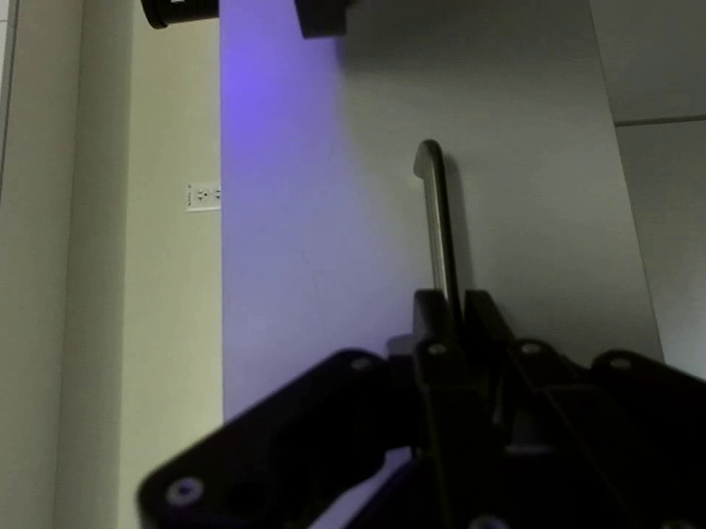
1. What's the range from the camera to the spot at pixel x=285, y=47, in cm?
21.2 cm
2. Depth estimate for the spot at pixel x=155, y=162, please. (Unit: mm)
1183 mm
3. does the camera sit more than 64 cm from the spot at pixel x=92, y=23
Yes
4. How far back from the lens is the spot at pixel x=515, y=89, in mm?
206 mm
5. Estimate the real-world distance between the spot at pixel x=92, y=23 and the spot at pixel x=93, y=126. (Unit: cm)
27.2 cm
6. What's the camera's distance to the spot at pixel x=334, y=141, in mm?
205 mm
